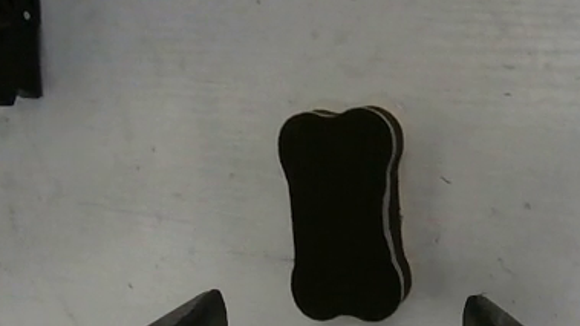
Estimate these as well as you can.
Measure how far the small black eraser block is from the gripper's fingertips. Report lengths in cm.
Answer: Roughly 5.5 centimetres.
